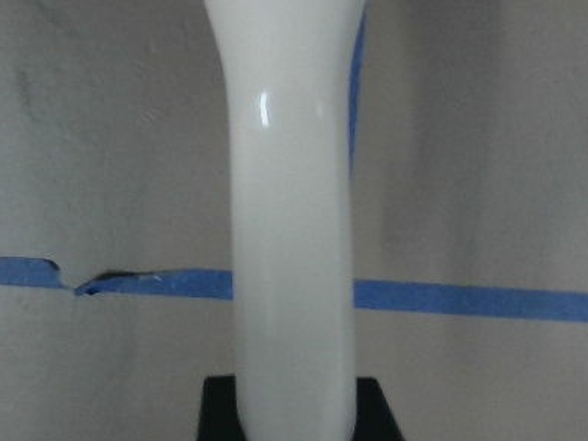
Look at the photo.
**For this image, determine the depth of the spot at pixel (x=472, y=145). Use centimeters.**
Around 20.5 centimeters.

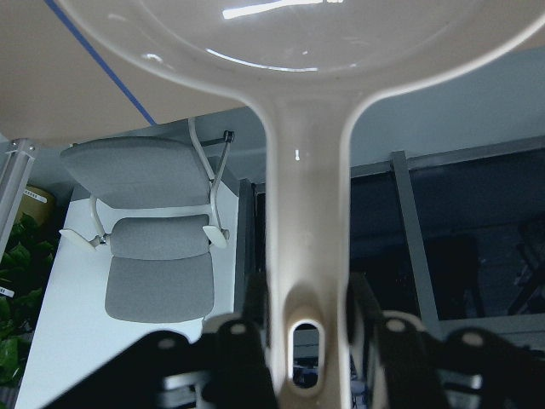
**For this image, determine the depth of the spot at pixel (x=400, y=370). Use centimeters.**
Around 8.6 centimeters.

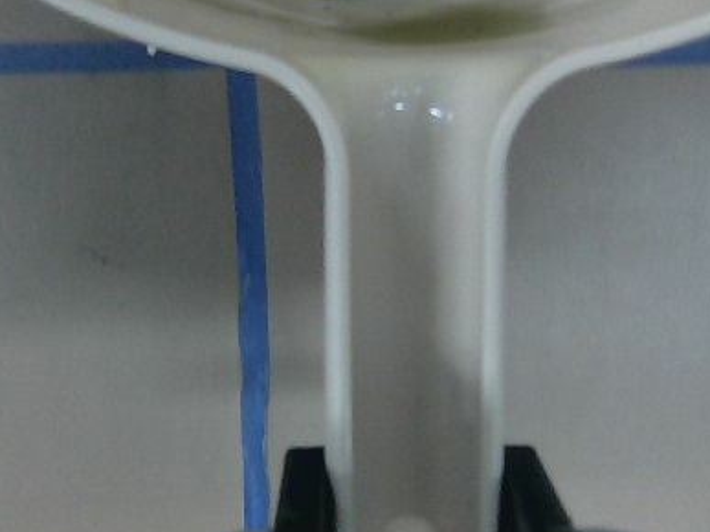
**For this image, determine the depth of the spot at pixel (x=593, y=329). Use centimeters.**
Around 31.0 centimeters.

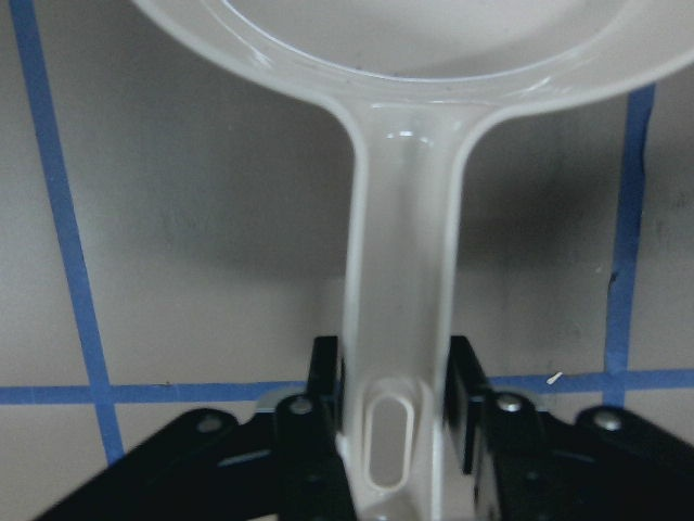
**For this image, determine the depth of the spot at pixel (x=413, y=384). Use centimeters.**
Around 15.3 centimeters.

